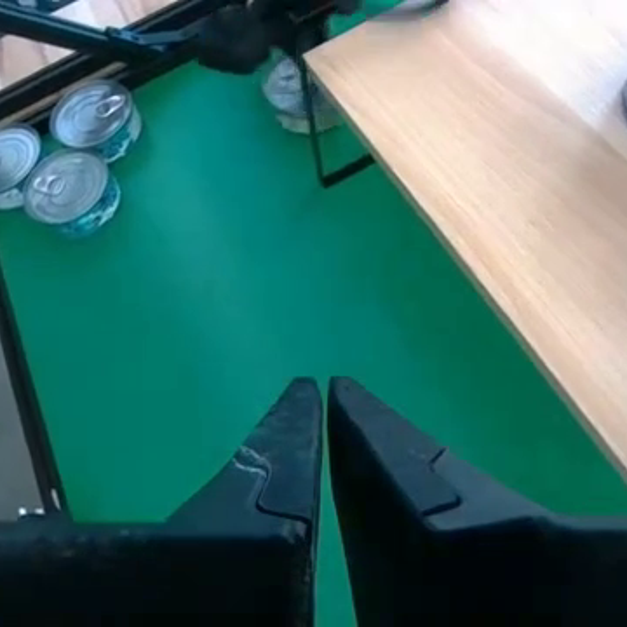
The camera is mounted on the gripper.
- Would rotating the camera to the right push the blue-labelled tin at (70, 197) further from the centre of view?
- Yes
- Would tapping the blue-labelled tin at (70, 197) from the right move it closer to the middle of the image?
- No
